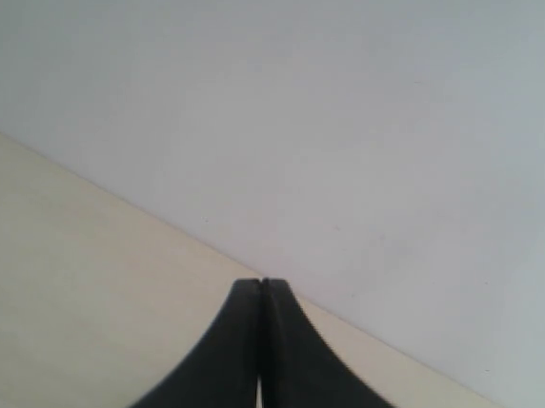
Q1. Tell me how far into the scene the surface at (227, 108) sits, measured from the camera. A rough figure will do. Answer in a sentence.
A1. The surface at (227, 108) is at a depth of 59 centimeters.

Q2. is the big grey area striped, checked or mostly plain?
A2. mostly plain

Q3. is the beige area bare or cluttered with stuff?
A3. bare

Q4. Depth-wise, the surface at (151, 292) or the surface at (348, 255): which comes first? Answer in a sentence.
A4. From the camera's viewpoint, the closer of the surface at (151, 292) and the surface at (348, 255) is the surface at (151, 292).

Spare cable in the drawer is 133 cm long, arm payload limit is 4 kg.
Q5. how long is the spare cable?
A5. The spare cable is 133 cm long.

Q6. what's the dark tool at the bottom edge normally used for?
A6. gripping and picking things up

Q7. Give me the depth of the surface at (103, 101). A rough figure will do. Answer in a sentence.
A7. The scene depth at the surface at (103, 101) is 61 centimeters.

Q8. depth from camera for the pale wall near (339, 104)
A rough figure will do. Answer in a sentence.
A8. Looking through the camera, the pale wall near (339, 104) is about 58 centimeters away.

